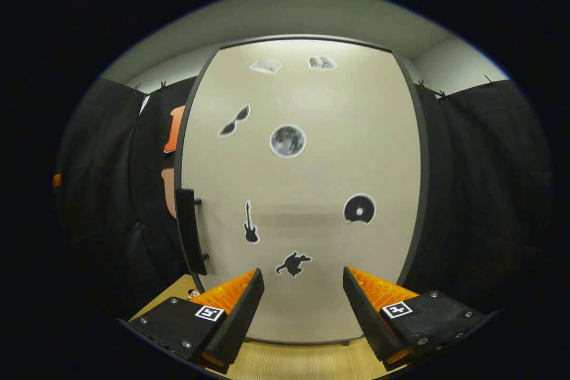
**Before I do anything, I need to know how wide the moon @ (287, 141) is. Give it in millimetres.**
Around 51 millimetres across.

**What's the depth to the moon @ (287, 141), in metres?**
Around 0.218 metres.

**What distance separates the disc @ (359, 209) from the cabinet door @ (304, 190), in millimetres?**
I get 84 millimetres.

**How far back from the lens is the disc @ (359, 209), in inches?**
9.0 inches or so.

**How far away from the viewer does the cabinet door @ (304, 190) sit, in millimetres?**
The depth is 225 millimetres.

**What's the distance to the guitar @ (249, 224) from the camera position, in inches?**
Maybe 9.1 inches.

